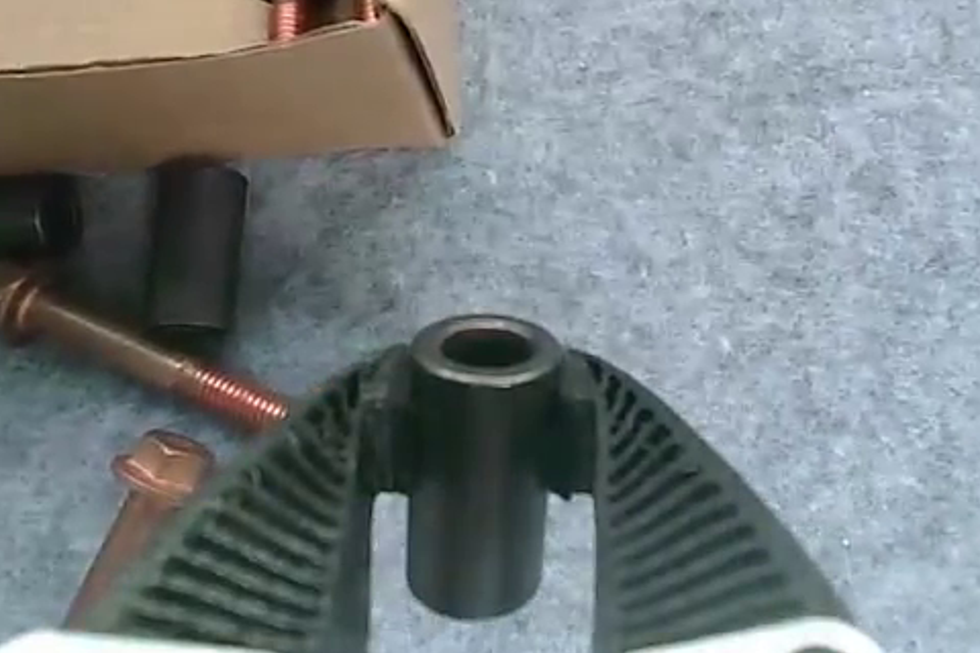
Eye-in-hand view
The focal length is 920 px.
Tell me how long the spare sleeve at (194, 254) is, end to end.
40 millimetres
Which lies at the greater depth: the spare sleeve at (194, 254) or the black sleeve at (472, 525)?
the spare sleeve
